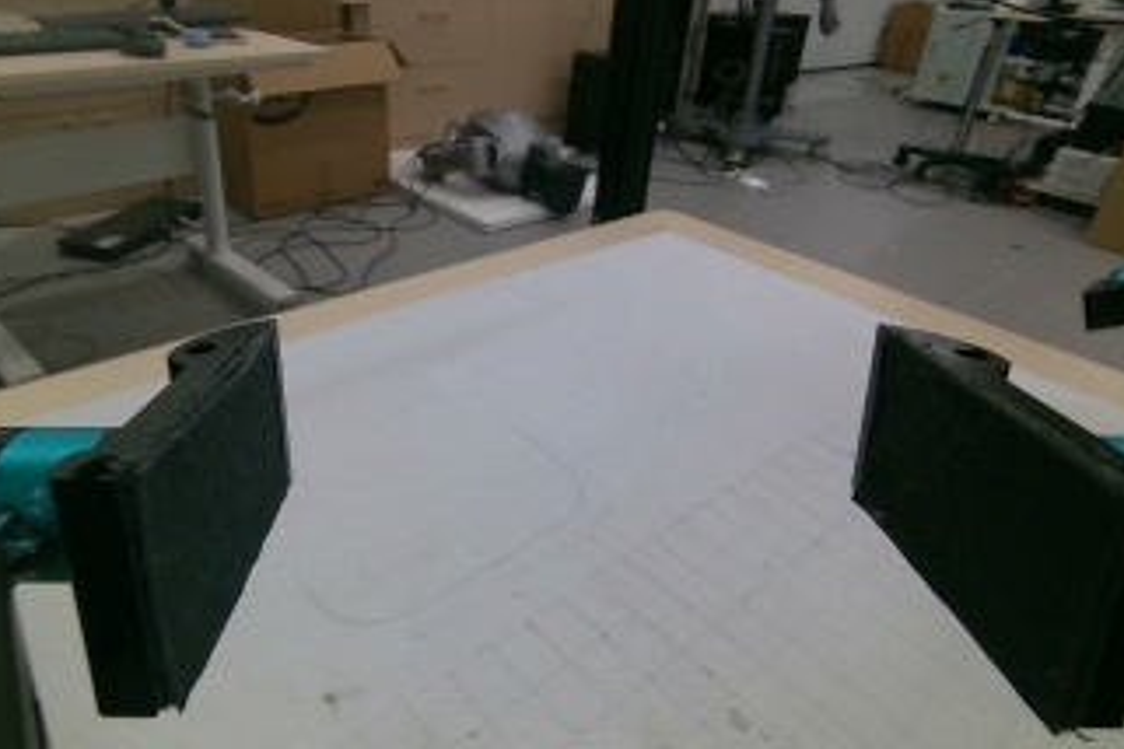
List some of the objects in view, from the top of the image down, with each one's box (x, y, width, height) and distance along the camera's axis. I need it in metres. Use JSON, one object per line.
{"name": "cardboard box", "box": [879, 0, 56, 74], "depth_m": 5.070}
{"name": "black keyboard", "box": [35, 7, 214, 25], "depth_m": 1.707}
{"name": "wheeled metal stand", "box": [893, 21, 122, 168], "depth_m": 3.188}
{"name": "black computer mouse", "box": [119, 28, 49, 32], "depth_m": 1.413}
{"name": "wooden drawer cabinet", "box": [389, 63, 101, 84], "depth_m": 3.058}

